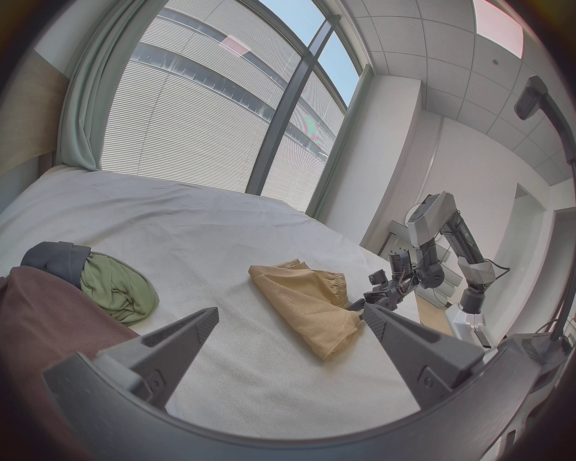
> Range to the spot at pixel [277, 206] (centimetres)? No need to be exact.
Approximately 136 centimetres.
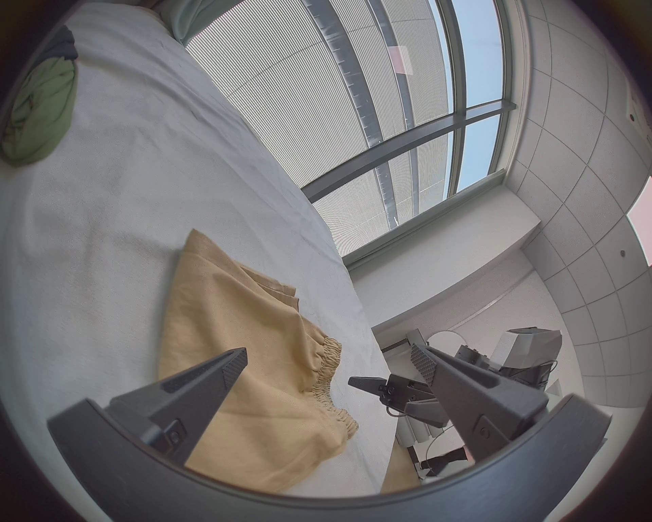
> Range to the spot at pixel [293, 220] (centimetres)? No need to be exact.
Approximately 63 centimetres.
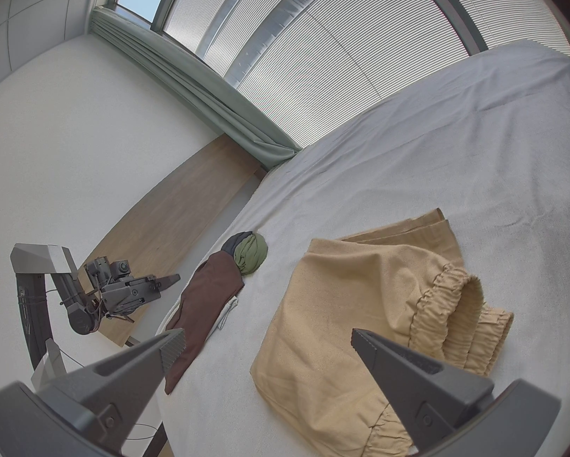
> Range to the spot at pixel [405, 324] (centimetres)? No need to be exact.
Approximately 12 centimetres.
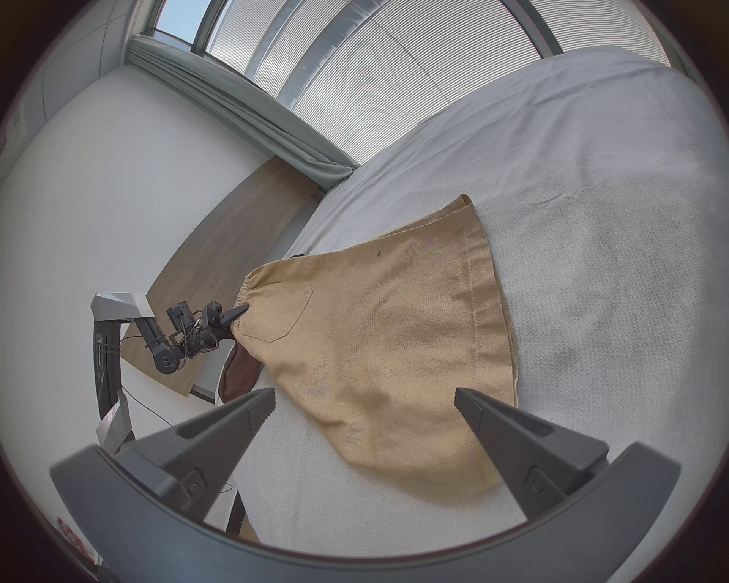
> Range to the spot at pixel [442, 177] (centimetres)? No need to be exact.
Approximately 29 centimetres.
